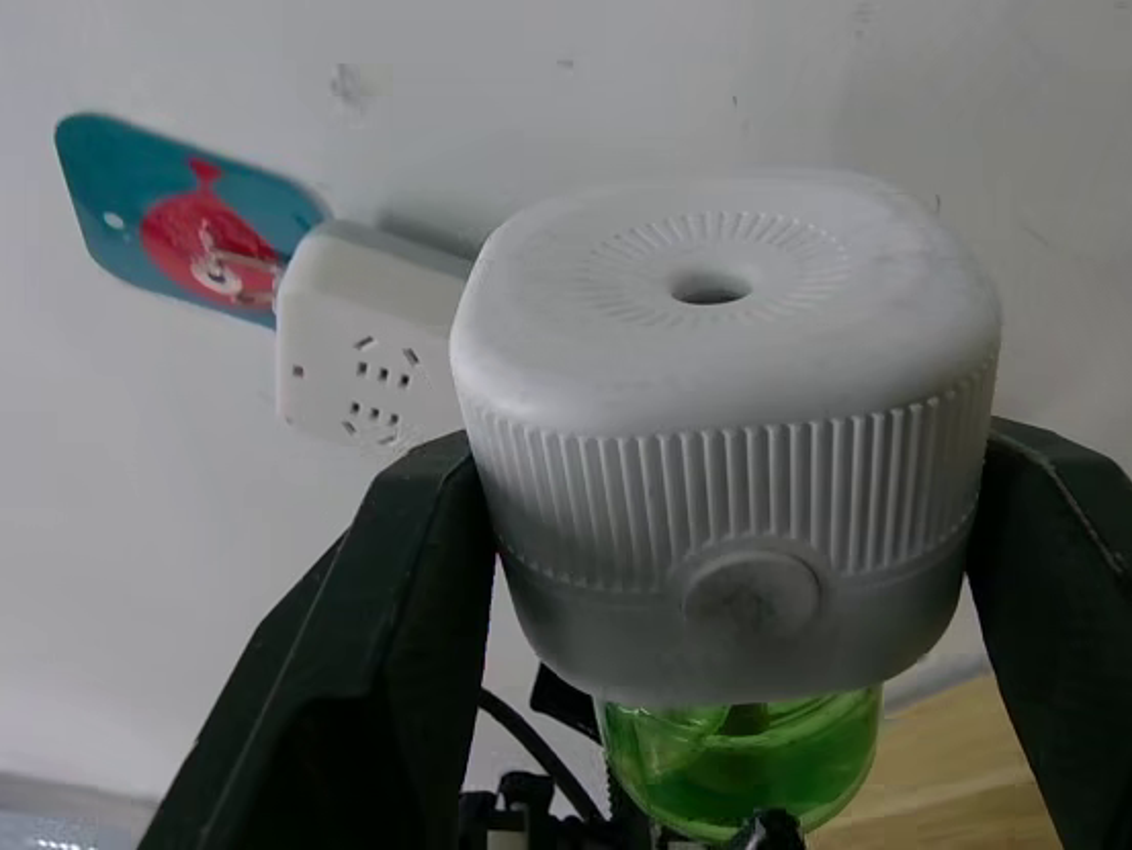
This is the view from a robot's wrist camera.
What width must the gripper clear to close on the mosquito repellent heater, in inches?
1.9 in

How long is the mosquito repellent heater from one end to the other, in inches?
3.2 in

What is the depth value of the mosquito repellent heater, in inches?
2.7 in

